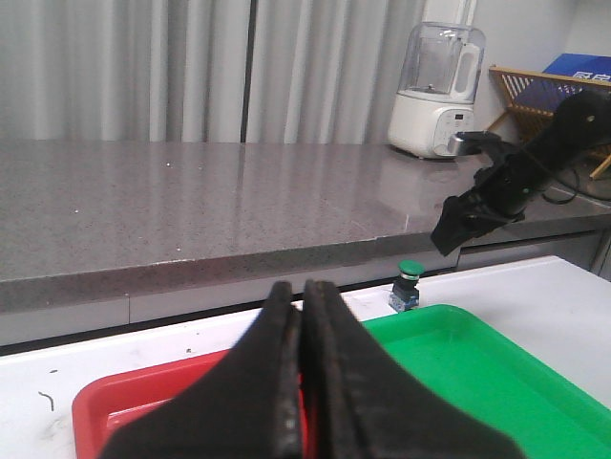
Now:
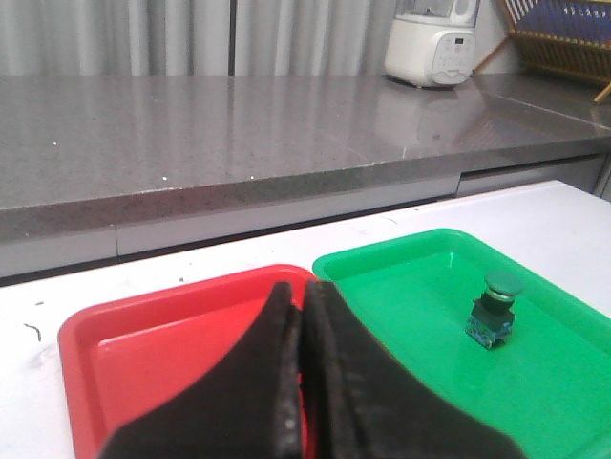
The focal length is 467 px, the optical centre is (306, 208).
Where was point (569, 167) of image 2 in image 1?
[567, 243]
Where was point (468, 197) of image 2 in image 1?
[468, 271]
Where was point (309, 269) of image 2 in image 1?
hidden
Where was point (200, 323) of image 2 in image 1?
hidden
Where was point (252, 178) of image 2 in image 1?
[260, 250]
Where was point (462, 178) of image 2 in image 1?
[462, 252]
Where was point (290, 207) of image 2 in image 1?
[296, 277]
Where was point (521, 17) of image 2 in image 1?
[518, 94]
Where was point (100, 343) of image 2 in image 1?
[110, 416]
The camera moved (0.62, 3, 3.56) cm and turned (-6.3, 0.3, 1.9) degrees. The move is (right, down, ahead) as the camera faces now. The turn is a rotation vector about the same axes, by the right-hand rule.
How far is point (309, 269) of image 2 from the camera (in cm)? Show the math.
In image 1: hidden, so can't triangulate
Depth by eye: about 61.0 cm
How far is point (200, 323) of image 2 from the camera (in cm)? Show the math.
In image 1: hidden, so can't triangulate
Depth by eye: about 49.6 cm
